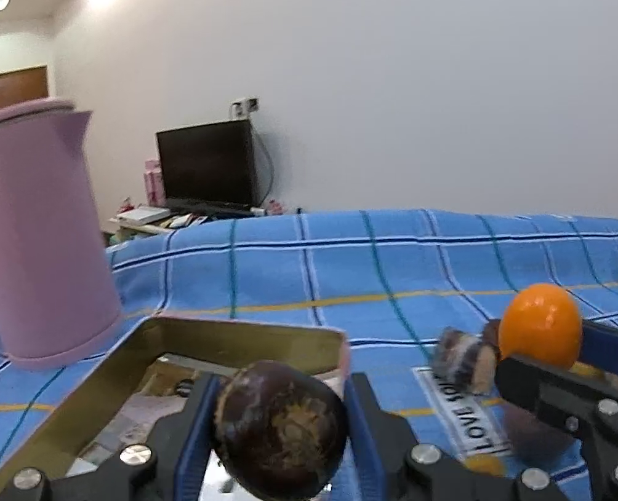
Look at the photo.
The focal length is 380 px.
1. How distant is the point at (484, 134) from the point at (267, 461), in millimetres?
roughly 1440 mm
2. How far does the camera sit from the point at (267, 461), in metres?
0.084 m or so.
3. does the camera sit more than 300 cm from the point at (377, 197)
no
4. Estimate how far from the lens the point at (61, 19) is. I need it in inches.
111.3 in.
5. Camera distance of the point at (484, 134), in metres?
That's 1.258 m.
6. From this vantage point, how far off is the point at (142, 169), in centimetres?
That's 255.0 cm.
